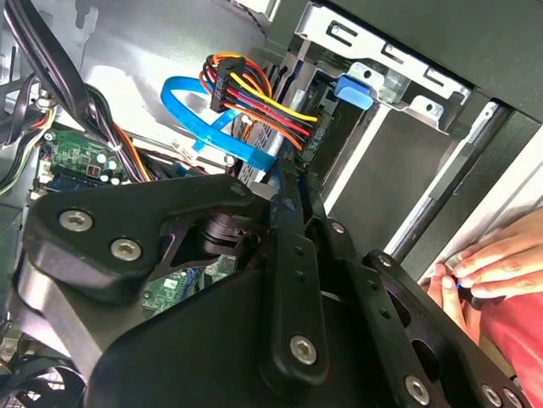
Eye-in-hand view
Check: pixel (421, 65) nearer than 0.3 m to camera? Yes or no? Yes
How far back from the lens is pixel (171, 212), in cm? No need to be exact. 9
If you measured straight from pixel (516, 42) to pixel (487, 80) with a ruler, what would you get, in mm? 16
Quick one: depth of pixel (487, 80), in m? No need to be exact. 0.14
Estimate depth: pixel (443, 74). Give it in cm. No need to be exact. 14
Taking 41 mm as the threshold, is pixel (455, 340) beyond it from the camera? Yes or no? Yes
